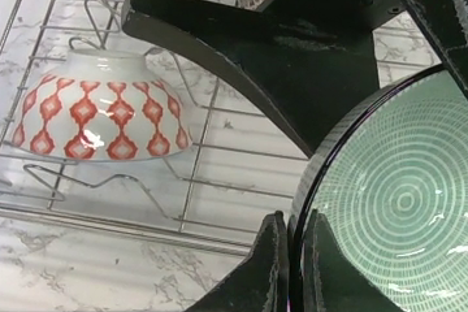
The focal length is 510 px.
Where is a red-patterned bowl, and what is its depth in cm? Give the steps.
Position in the image: (99, 108)
Edges: (24, 100), (183, 112)
Size in pixels = sqrt((183 - 24)^2 + (112 - 100)^2) = 159 px
Physical size: about 9.5 cm
Depth = focal length * physical size / size in pixels = 510 * 9.5 / 159 = 30.5 cm
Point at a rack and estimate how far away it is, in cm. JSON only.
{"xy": [203, 198], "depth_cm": 40.4}
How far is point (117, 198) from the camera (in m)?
0.412
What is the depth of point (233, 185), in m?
0.405
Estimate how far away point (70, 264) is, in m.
0.399
